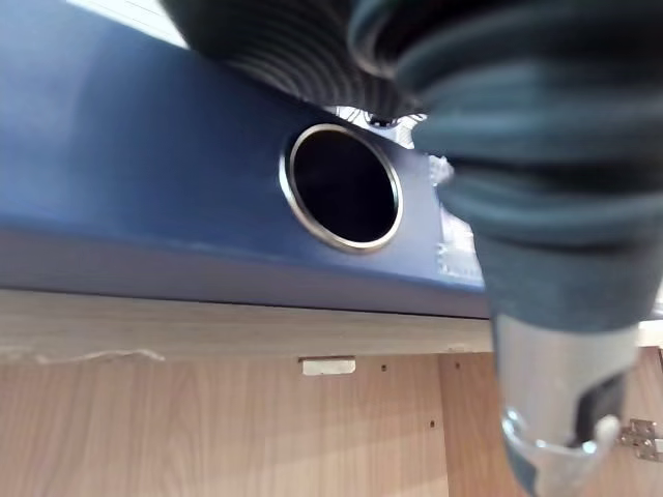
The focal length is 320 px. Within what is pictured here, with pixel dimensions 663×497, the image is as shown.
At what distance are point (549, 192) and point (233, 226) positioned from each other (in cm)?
5.9

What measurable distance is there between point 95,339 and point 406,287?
0.284 ft

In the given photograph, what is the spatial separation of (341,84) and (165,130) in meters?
0.045

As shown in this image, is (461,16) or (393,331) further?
(393,331)

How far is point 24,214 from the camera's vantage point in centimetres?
5.0

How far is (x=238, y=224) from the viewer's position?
6.8cm

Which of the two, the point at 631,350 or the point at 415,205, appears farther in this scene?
the point at 415,205

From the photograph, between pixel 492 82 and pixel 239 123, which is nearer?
pixel 492 82

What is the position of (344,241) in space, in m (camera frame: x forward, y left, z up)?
(0.079, -0.001, 0.006)

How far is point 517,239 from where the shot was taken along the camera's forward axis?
2.46 inches

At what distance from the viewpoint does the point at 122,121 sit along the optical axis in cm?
6.1

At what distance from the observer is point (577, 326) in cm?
6.5

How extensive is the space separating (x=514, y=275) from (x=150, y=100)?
82 millimetres

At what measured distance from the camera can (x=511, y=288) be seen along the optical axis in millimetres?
69

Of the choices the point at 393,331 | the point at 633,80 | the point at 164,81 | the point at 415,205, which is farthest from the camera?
the point at 393,331

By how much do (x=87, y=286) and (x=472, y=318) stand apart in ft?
0.492

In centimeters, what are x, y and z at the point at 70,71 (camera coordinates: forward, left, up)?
(5.9, 4.9, 3.5)

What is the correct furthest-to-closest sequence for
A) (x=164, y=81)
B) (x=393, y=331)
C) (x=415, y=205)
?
(x=393, y=331), (x=415, y=205), (x=164, y=81)

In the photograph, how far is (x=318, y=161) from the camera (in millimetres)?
86

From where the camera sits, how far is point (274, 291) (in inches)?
3.66

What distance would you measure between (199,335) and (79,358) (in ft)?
0.092

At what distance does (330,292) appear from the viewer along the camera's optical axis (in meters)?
0.097

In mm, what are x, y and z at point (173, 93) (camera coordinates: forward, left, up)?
(68, 34, 36)
